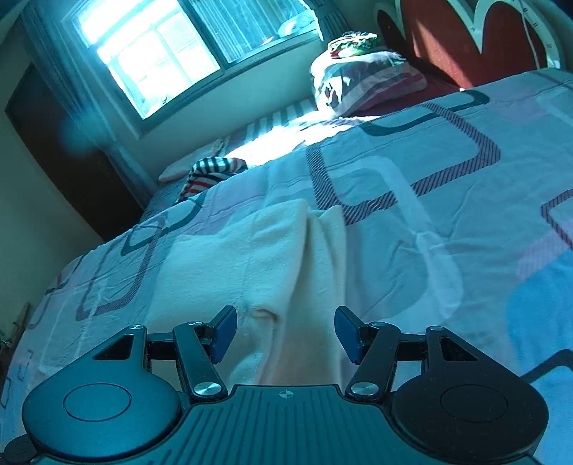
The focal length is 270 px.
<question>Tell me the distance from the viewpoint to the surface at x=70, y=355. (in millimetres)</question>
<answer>The camera is 357mm from the surface at x=70, y=355.</answer>
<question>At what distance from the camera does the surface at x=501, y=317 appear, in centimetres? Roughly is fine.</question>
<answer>14cm from the camera.</answer>
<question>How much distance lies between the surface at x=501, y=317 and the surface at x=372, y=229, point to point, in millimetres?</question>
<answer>Somewhere around 149mm.</answer>
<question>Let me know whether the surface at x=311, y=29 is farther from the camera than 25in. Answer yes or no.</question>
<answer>yes</answer>
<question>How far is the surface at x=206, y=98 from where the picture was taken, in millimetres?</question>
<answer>Depth: 1686mm.</answer>
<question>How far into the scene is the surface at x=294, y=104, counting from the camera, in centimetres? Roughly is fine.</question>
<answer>169cm, roughly.</answer>
